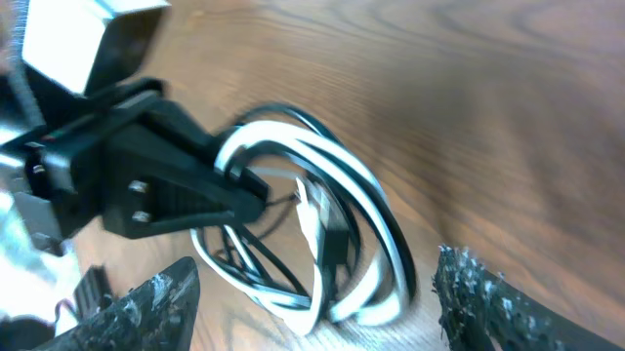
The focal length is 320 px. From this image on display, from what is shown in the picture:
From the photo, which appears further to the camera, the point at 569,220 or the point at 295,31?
the point at 295,31

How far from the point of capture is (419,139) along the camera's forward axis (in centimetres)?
34.6

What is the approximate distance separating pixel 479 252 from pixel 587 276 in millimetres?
71

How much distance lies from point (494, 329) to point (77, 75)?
0.17 m

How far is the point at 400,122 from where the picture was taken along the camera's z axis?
1.207 ft

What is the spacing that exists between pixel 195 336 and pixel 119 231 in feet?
1.01

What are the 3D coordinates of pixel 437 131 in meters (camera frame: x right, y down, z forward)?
(0.136, -0.046, 0.338)

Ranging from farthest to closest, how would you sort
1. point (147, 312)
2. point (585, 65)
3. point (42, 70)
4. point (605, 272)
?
point (585, 65), point (605, 272), point (42, 70), point (147, 312)

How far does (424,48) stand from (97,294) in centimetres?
65.3

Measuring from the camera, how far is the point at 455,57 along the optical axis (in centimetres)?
36.2

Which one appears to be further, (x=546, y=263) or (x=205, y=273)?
(x=205, y=273)

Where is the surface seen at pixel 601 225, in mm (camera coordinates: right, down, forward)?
(216, 39, 233)

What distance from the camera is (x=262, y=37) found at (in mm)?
629

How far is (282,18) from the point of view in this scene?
61.7 cm

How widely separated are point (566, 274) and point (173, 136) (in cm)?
28.8

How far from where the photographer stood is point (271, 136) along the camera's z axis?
15.3 centimetres

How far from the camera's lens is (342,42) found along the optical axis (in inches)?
19.15

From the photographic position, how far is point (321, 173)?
146 mm

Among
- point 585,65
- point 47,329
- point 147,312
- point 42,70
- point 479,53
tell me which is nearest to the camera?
point 147,312

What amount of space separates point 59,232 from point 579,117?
0.38 meters

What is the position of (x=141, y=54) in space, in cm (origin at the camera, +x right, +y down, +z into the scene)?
(-8.3, -5.9, 15.4)

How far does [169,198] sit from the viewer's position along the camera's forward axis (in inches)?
6.67

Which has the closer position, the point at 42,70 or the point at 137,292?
the point at 137,292
